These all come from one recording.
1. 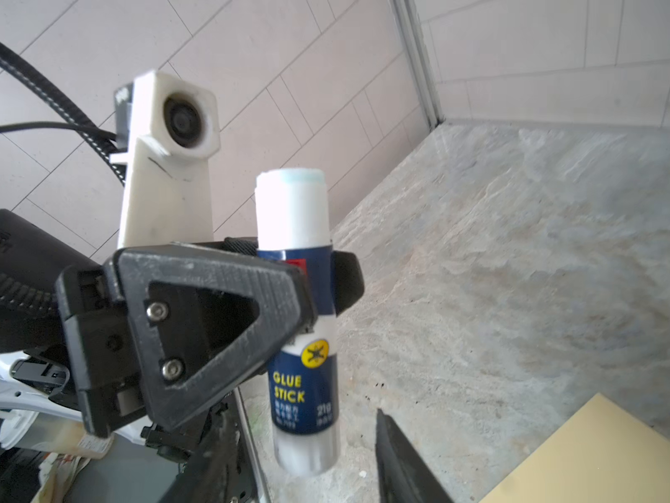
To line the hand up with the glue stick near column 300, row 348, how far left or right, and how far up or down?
left 0 millimetres / up 29 millimetres
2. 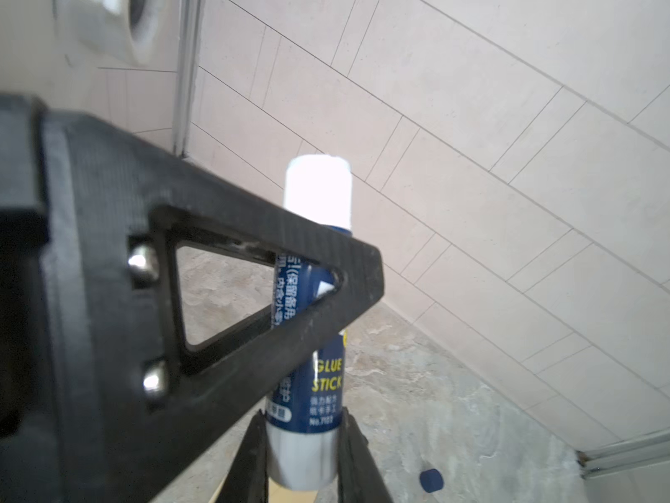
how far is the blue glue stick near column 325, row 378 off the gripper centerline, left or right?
right 7 millimetres
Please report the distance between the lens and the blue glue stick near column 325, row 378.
roughly 83 millimetres
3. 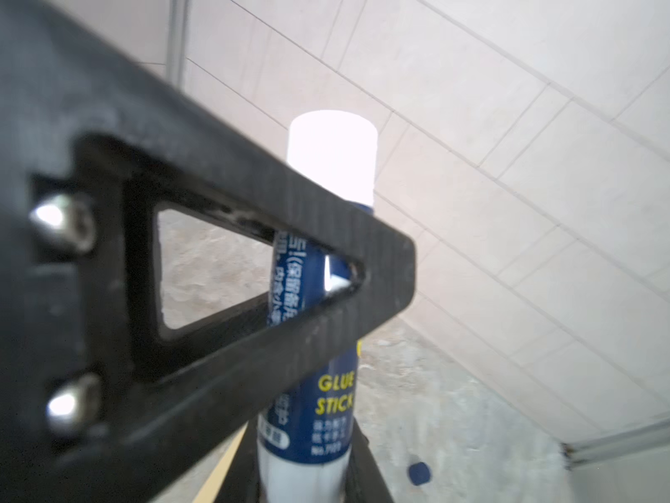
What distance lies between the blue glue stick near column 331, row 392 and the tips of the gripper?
roughly 38 millimetres
